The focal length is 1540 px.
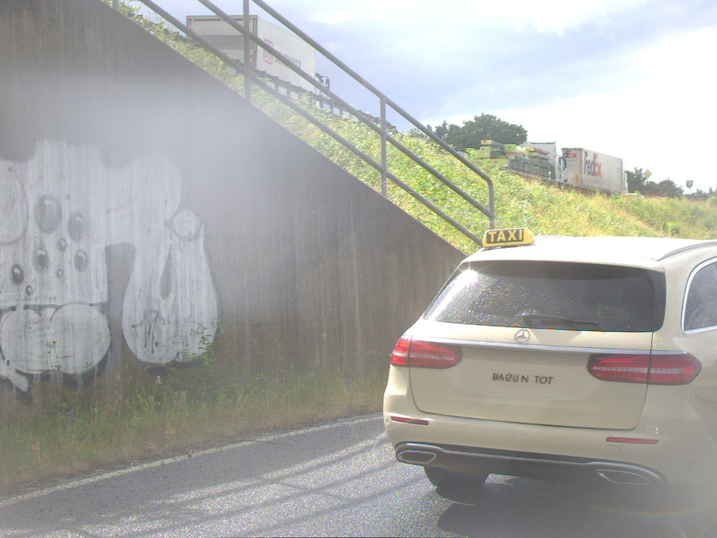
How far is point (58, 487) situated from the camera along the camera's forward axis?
882 cm

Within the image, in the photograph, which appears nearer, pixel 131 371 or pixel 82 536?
pixel 82 536

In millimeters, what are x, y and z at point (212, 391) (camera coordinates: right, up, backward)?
(-1260, -1051, -13231)

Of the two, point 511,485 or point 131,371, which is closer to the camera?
point 511,485

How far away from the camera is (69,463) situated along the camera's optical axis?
31.5 ft

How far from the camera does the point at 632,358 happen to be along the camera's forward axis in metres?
7.33

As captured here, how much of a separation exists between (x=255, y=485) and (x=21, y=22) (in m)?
4.99

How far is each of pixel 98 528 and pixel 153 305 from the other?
584cm

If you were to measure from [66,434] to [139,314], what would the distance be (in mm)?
2265

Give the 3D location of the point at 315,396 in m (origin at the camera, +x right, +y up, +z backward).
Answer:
(-0.38, -1.12, -13.57)

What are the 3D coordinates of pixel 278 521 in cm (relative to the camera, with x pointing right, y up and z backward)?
(-41, -129, -793)

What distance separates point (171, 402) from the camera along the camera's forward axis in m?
13.4

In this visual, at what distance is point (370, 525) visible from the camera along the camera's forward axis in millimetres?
7823

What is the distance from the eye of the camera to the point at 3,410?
39.0 feet

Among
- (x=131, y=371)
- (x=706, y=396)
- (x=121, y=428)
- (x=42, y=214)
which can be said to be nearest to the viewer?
(x=706, y=396)

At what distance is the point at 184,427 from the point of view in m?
11.4

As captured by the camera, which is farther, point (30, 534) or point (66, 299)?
point (66, 299)

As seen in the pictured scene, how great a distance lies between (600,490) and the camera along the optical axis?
7.26 m

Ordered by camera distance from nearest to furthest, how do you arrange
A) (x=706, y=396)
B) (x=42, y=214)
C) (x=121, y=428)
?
(x=706, y=396)
(x=121, y=428)
(x=42, y=214)

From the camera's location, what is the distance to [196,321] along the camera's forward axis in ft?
45.8

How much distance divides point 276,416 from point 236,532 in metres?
4.30

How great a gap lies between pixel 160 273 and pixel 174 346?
2.22ft

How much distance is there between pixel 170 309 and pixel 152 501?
5.27m
